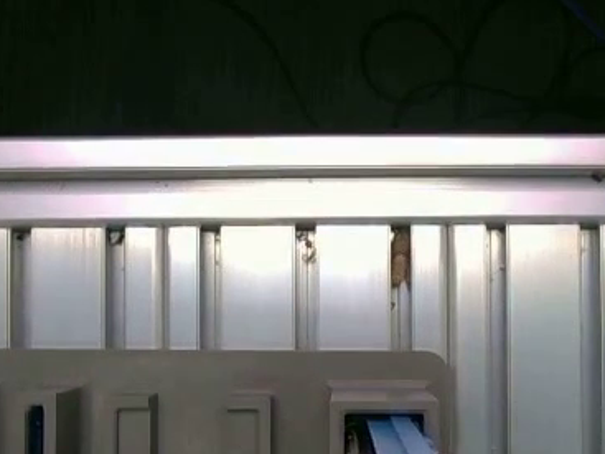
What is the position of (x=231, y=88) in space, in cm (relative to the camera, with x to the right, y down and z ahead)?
(-11.8, -23.4, 115.9)

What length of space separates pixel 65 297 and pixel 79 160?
0.189 ft

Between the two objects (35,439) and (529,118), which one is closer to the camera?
(35,439)

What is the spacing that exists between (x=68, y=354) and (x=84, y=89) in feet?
3.263

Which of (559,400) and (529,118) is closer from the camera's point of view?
(559,400)

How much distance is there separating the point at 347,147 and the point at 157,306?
103 mm

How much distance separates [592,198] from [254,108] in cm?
92.4

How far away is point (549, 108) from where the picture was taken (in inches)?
43.74

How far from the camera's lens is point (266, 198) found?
0.280 meters

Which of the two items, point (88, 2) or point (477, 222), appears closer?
point (477, 222)

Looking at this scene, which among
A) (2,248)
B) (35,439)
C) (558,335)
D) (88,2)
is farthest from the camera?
(88,2)

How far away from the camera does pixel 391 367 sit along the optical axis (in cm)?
25.8

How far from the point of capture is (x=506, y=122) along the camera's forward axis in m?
1.113

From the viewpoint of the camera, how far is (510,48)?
1.127 m

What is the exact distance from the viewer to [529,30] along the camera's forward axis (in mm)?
1128

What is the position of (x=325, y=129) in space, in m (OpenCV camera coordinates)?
(0.041, -0.164, 1.137)

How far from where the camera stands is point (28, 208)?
0.938 feet

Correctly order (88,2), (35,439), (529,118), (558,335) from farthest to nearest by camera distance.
(88,2)
(529,118)
(558,335)
(35,439)

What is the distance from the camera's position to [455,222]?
0.899 feet

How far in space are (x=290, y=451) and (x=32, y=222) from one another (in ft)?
0.475

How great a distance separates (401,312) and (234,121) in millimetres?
918

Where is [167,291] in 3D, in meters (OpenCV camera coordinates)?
(-0.056, 0.027, 0.279)

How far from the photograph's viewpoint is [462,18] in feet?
3.736
